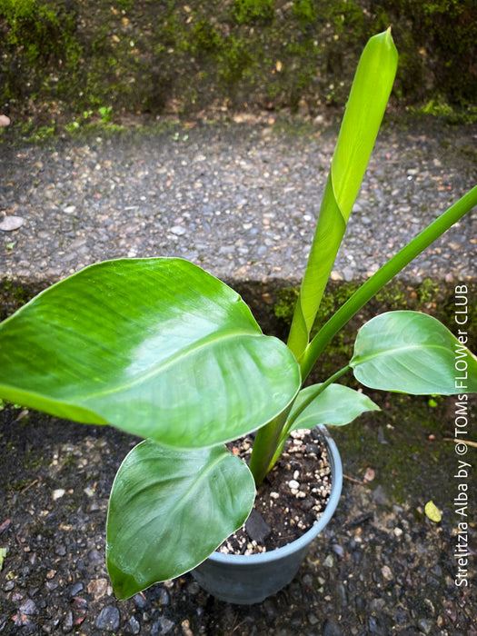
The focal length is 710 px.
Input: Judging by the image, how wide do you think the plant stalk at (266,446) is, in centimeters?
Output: 1.9 centimeters
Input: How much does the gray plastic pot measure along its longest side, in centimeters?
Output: 16.4 centimeters
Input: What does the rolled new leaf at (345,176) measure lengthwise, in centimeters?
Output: 23.0 centimeters
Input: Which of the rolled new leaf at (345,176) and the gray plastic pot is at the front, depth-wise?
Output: the rolled new leaf
